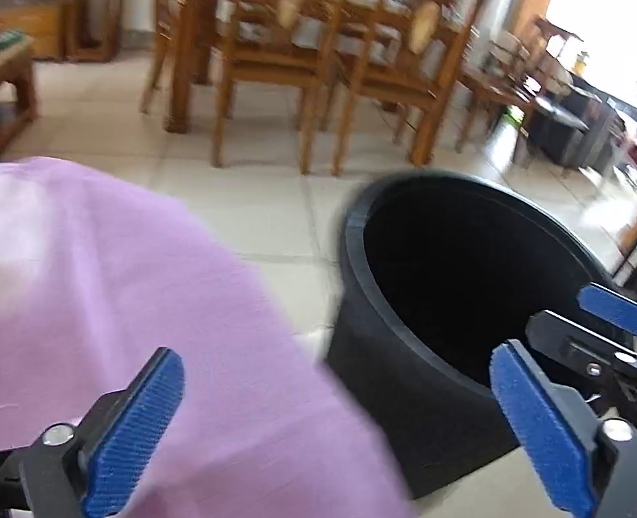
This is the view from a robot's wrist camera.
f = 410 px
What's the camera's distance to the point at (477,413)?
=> About 0.203 meters.
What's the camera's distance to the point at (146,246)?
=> About 0.240 meters.
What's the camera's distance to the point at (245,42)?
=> About 1.434 meters.
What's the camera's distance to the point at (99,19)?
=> About 2.345 meters.
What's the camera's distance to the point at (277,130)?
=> About 2.002 meters.
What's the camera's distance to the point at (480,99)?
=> About 2.216 meters.
